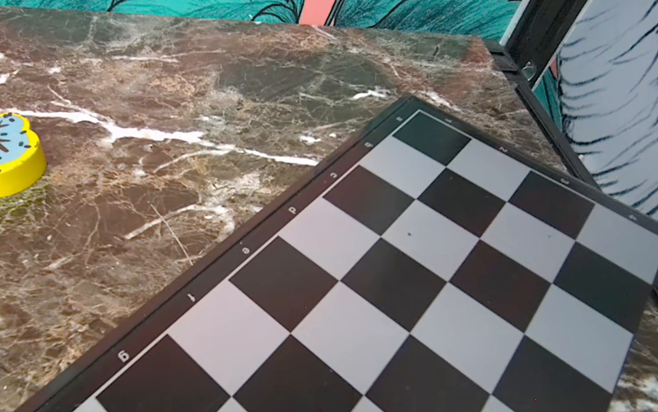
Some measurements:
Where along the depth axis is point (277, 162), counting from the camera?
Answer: 26.1 cm
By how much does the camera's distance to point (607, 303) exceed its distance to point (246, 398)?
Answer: 7.2 cm
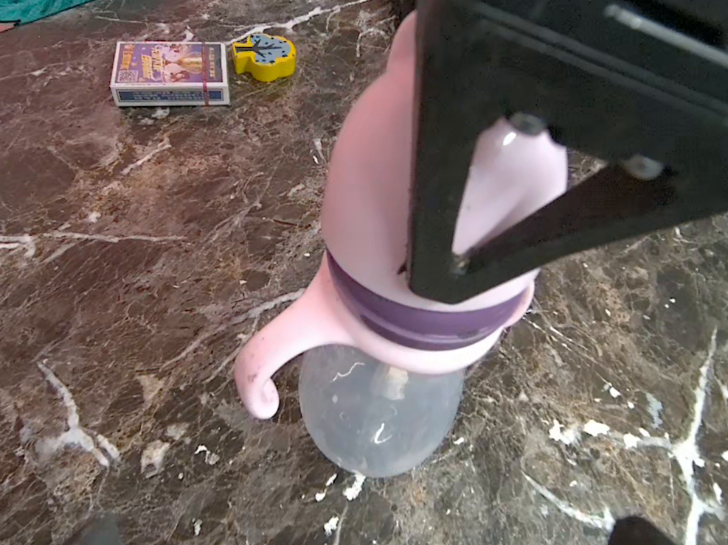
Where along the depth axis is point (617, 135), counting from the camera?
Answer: 7.3 cm
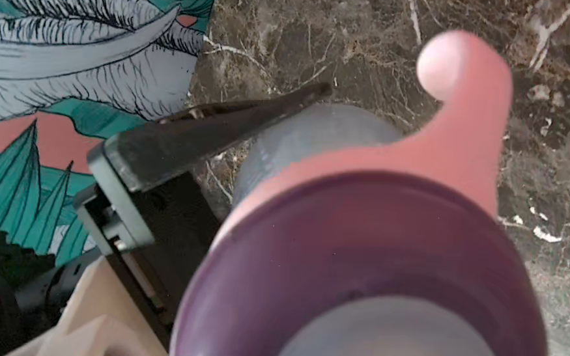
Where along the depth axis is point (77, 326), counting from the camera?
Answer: 14.2 cm
